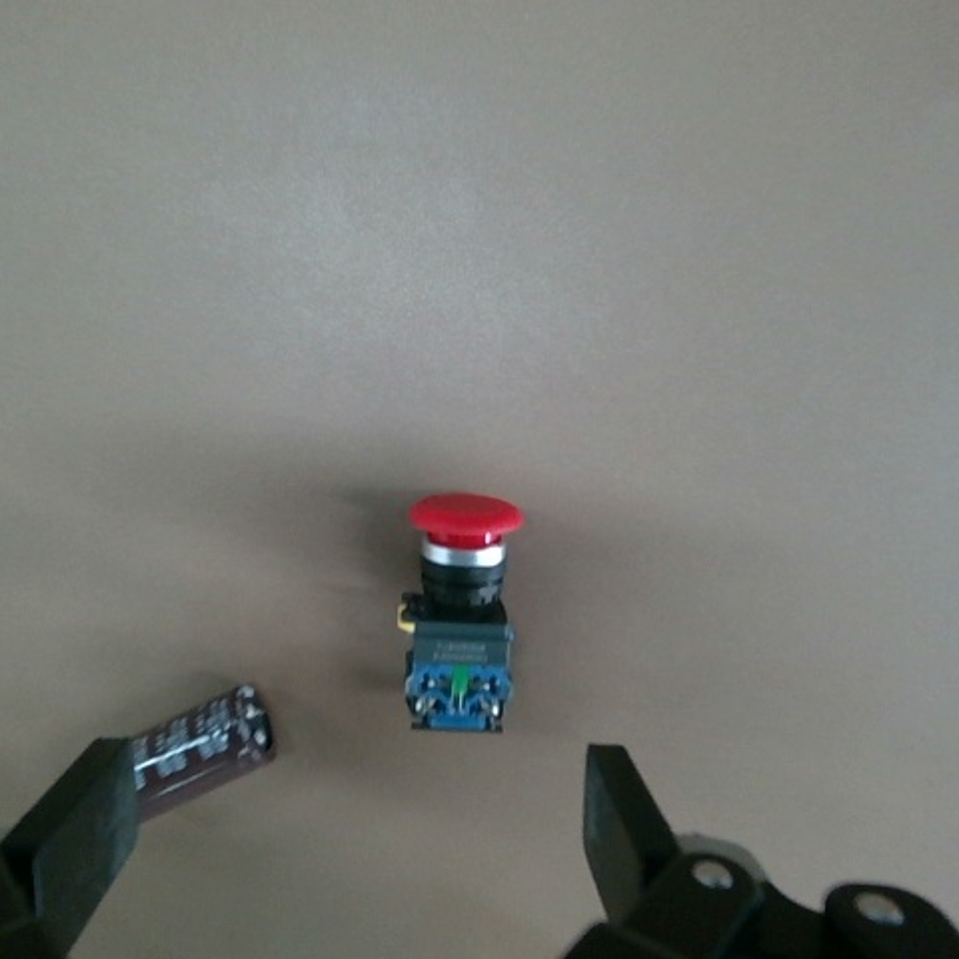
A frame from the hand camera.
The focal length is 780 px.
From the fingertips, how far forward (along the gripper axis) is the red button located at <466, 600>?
roughly 10.0 centimetres
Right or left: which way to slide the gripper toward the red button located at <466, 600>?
right
